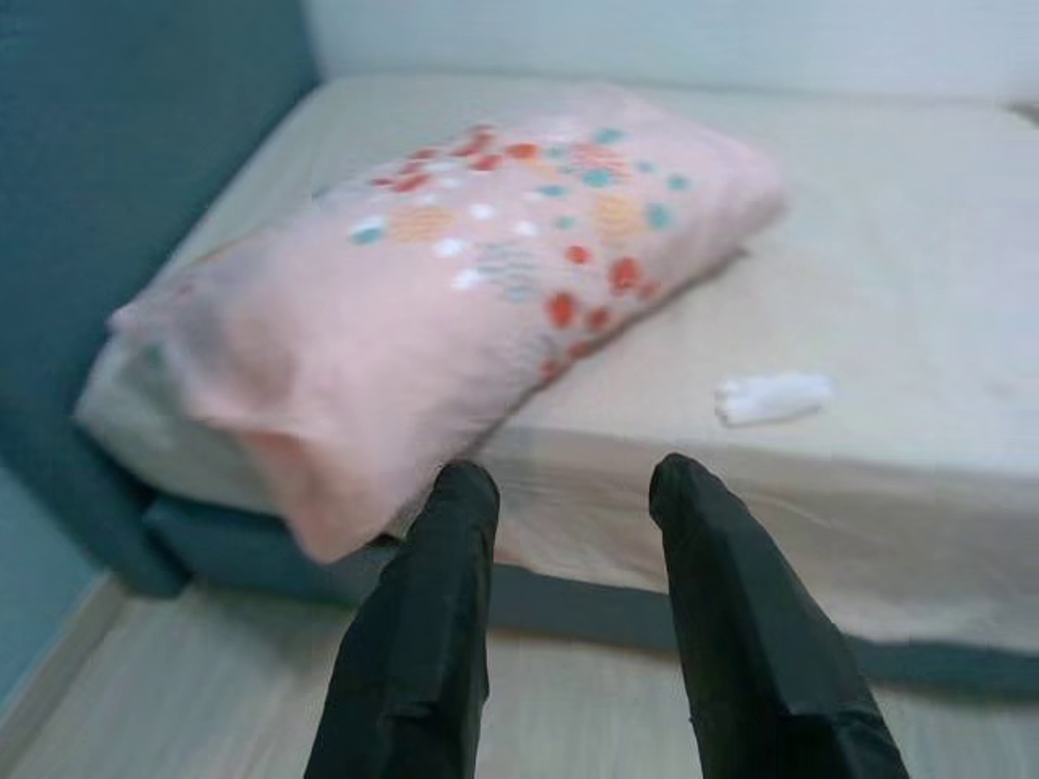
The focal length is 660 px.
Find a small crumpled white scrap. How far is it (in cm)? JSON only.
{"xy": [775, 396], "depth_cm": 61.0}
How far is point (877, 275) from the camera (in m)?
0.750
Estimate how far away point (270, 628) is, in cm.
91.4
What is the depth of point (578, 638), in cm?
87.3
